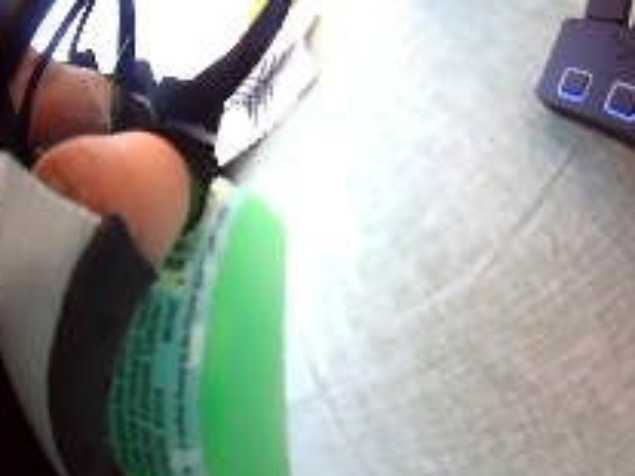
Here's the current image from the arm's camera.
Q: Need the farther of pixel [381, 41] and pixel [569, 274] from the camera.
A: Pixel [381, 41]
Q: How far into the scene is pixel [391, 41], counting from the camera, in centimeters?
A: About 14.6 cm
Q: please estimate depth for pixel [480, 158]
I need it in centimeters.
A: About 8.8 cm
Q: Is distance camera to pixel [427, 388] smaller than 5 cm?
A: No
